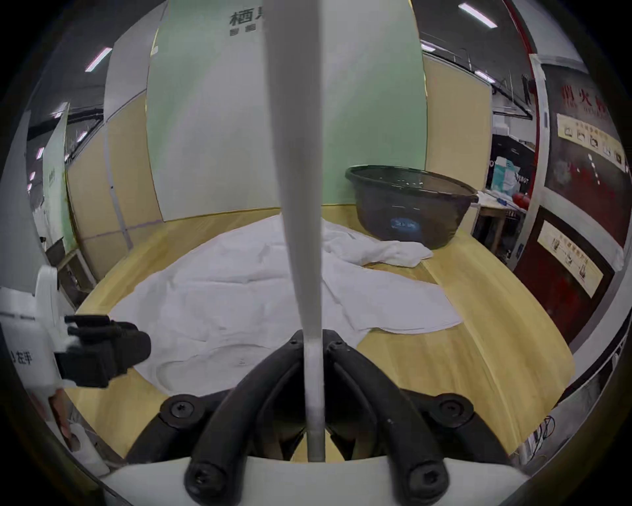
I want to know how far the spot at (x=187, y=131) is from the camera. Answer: 50.1 centimetres.
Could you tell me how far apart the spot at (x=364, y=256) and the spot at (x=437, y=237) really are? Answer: 21.2 centimetres.
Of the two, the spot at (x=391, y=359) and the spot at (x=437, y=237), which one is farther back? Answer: The spot at (x=437, y=237).
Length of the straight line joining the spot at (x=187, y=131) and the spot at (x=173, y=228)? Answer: 38.6 centimetres.
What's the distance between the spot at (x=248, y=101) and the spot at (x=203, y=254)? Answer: 52.6 centimetres.
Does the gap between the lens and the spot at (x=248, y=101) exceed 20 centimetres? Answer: Yes.
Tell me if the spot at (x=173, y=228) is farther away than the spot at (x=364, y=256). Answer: Yes.
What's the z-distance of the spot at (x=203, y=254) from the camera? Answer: 40.6 centimetres.
